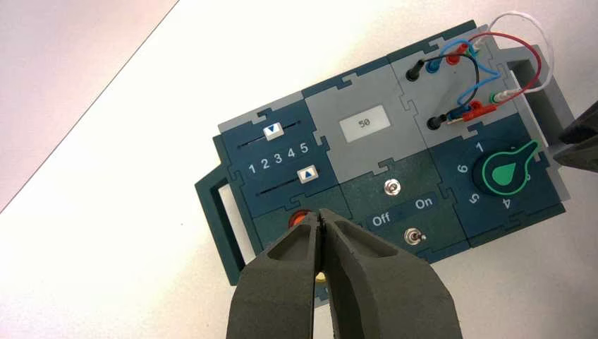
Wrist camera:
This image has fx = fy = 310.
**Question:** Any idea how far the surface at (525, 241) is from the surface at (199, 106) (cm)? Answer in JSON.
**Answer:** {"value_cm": 47.7}

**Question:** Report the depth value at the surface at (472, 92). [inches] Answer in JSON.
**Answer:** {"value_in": 12.8}

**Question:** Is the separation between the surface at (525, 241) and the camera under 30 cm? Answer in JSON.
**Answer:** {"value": false}

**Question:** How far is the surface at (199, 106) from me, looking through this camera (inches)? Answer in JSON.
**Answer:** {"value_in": 17.0}

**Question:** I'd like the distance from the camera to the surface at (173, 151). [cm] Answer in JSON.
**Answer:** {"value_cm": 43.0}

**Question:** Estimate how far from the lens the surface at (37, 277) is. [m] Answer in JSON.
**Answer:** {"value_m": 0.431}

